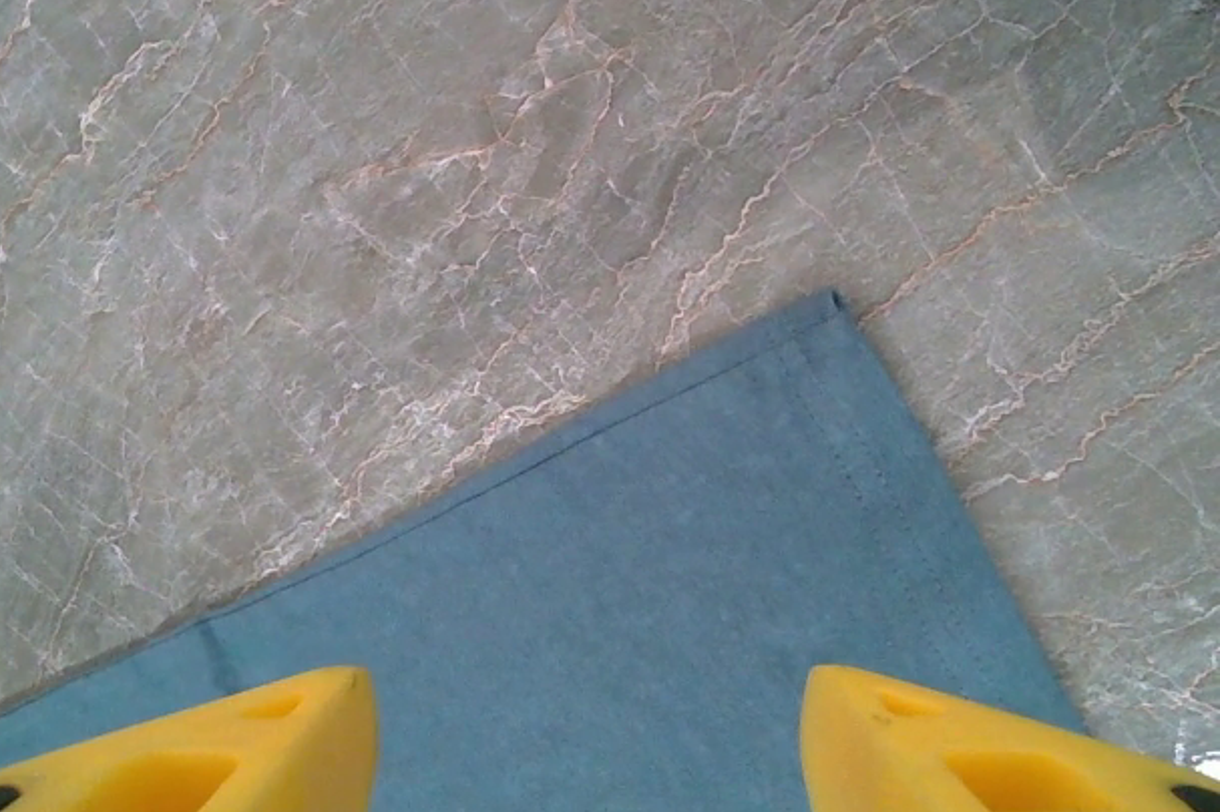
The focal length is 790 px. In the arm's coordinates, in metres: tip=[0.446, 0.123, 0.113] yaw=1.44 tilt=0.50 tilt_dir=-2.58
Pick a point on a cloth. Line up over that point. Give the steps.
Cloth: pixel (591, 634)
Spot straight below the gripper: (719, 531)
Offset right in the image ≈ -0.031 m
Offset up in the image ≈ -0.027 m
Image right, in the arm's axes = (cos(yaw), sin(yaw)) = (cos(1.44), sin(1.44)) = (0.130, 0.991)
Image up, in the arm's axes = (-sin(yaw), cos(yaw)) = (-0.991, 0.130)
Move = offset right × image right + offset up × image up = -0.031 × (0.130, 0.991) + (-0.027) × (-0.991, 0.130) = (0.023, -0.034) m
Target = tip + move = (0.446, 0.123) + (0.023, -0.034) = (0.469, 0.089) m
Distance to move = √(0.023² + (-0.034)²) = 0.041 m
Lined up already (within 0.02 m)? 0.041 ≥ 0.02, so no
